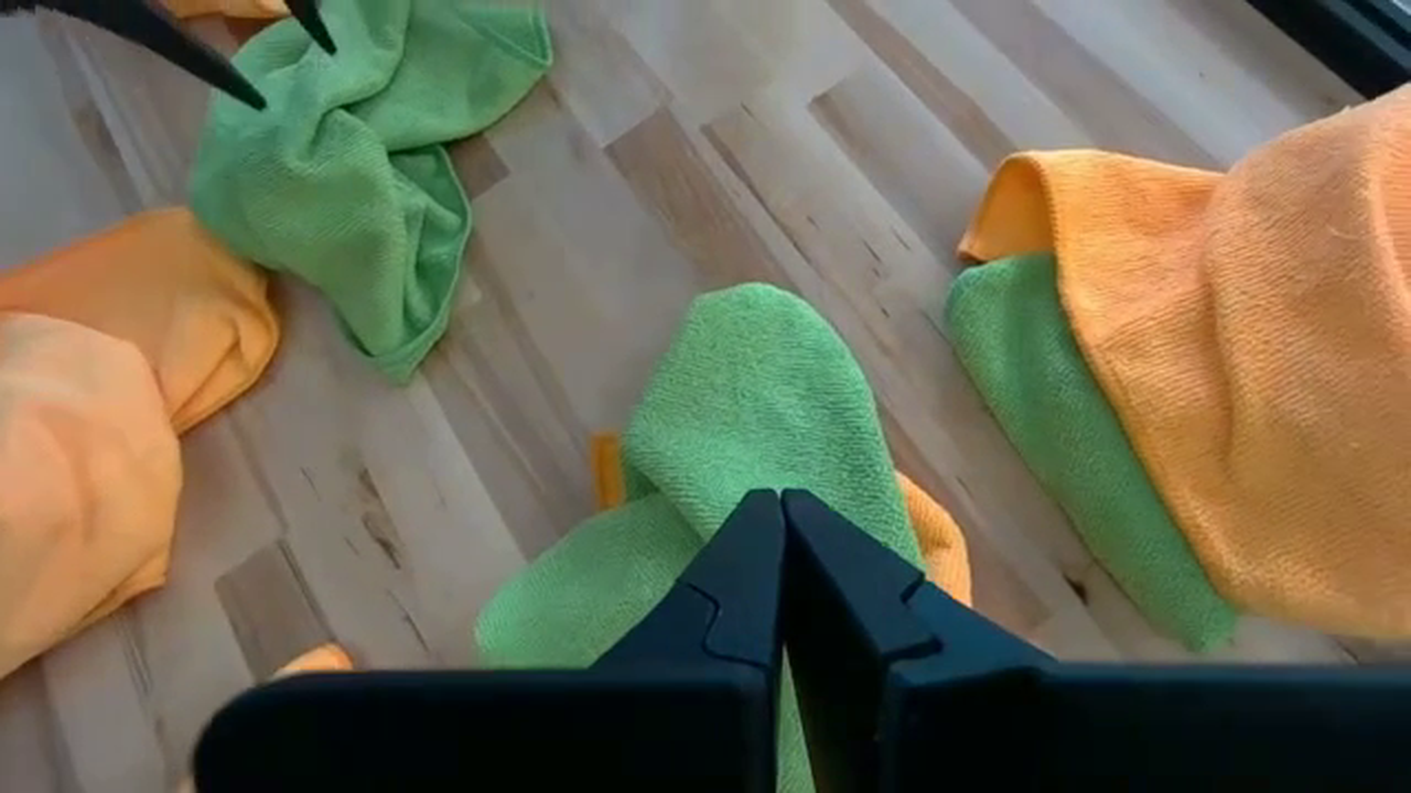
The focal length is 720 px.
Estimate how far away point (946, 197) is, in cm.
32.2
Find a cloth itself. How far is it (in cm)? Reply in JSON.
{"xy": [144, 283], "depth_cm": 36.6}
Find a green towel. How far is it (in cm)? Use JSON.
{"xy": [1006, 322], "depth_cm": 28.8}
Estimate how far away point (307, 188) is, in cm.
30.1
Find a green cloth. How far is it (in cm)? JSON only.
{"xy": [325, 188], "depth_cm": 30.2}
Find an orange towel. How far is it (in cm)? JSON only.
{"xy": [933, 525], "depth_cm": 26.1}
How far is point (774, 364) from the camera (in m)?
0.282
